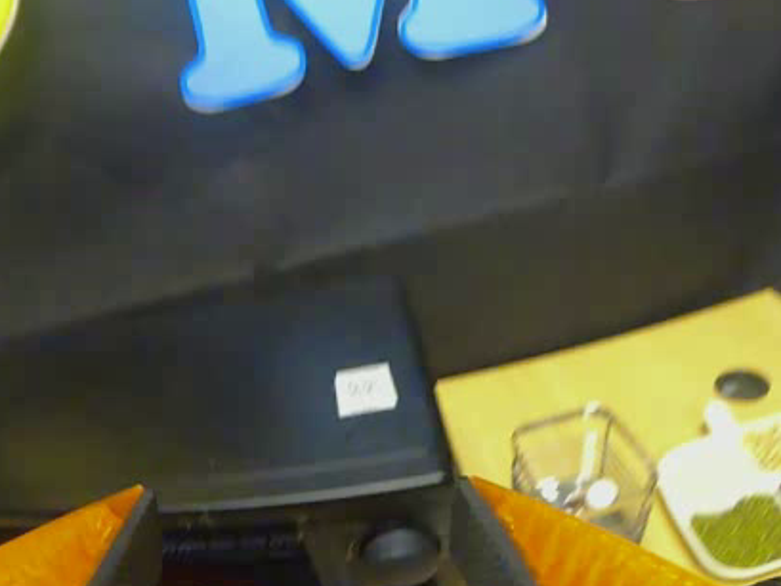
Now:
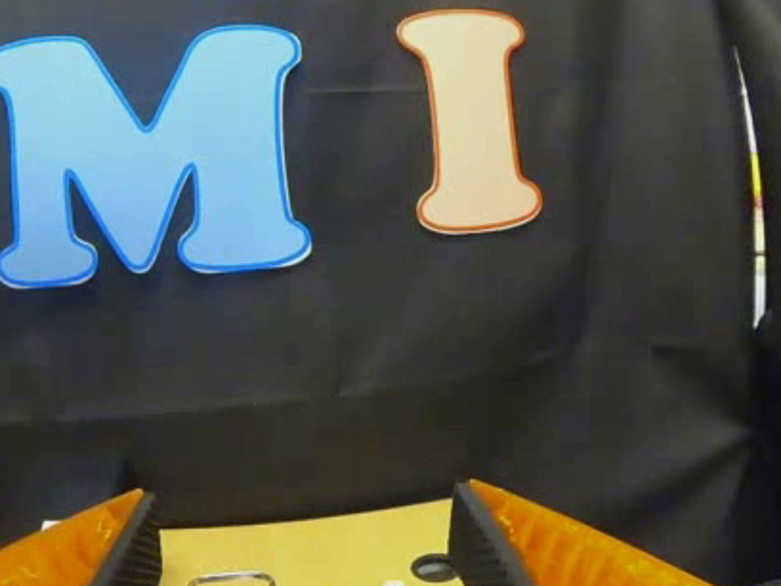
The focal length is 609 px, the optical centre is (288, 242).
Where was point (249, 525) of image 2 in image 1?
[523, 367]
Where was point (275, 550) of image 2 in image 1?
[565, 389]
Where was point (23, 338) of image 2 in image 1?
[225, 176]
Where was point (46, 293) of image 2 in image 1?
[246, 113]
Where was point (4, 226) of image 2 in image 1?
[184, 39]
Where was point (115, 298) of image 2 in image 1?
[330, 106]
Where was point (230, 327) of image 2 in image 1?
[468, 122]
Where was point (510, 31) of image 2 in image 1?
out of view
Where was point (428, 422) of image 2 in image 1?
[703, 214]
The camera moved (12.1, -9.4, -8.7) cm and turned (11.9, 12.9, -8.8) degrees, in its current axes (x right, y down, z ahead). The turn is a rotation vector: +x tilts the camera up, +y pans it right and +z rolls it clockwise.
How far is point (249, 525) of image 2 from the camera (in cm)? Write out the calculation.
In image 1: (523, 367)
Lens distortion: too large to triangulate
Estimated depth ~ 65.1 cm
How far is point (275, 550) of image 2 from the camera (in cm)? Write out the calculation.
In image 1: (565, 389)
Lens distortion: too large to triangulate
Estimated depth ~ 59.3 cm
